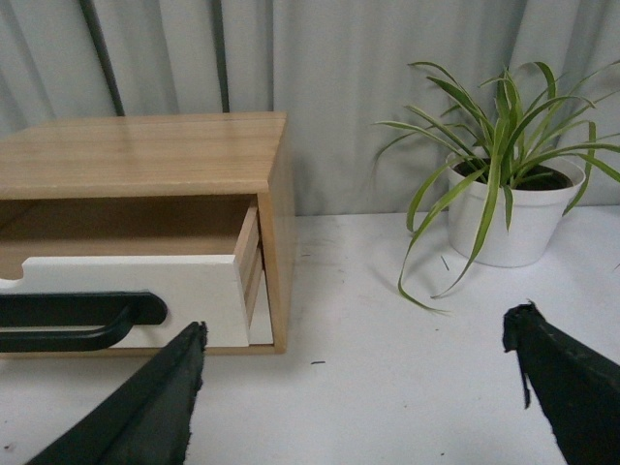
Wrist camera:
left/right shift for the black handle at [140, 307] ... Left 0.12 m
jaw tips to the black handle at [140, 307] forward along the approach axis ... 0.12 m
